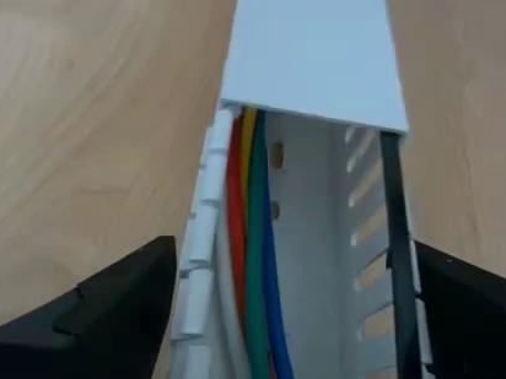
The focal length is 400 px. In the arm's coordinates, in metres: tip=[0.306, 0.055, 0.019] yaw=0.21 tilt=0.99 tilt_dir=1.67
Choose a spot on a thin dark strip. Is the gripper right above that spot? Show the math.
Thin dark strip: at (392, 243)
Going straight down, the gripper lands at: (274, 279)
Offset right in the image ≈ 0.018 m
Offset up in the image ≈ -0.008 m, after correcting for the viewing angle (in raw pixels, the point is above the landing spot)
Image right, in the arm's axes = (cos(yaw), sin(yaw)) = (cos(0.21), sin(0.21)) = (0.978, 0.208)
Image up, in the arm's axes = (-sin(yaw), cos(yaw)) = (-0.208, 0.978)
Move = offset right × image right + offset up × image up = 0.018 × (0.978, 0.208) + (-0.008) × (-0.208, 0.978) = (0.019, -0.004) m
New position = tip + move = (0.306, 0.055) + (0.019, -0.004) = (0.325, 0.051) m
Length of the move = √(0.019² + (-0.004)²) = 0.019 m
Lined up (within 0.02 m)? 0.019 < 0.02, so yes
